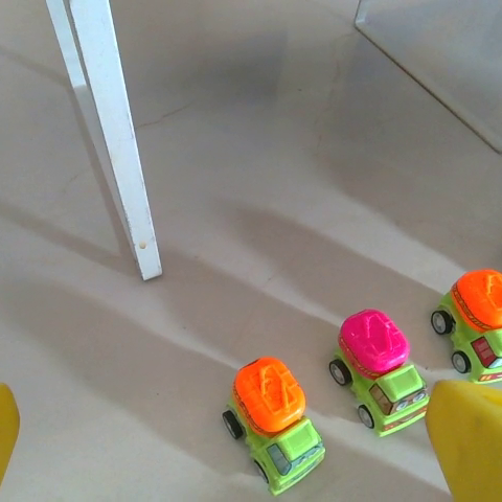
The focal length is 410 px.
How should I move, left or right, to get my gripper in line with the shelf leg @ (115, 146)? Reply in plain English.
=> For the shelf leg @ (115, 146), it's left.
Tell me the along-axis distance from the gripper's tips to the shelf leg @ (115, 146). Use inches. Reply in plain English.
=> Around 4 in forward.
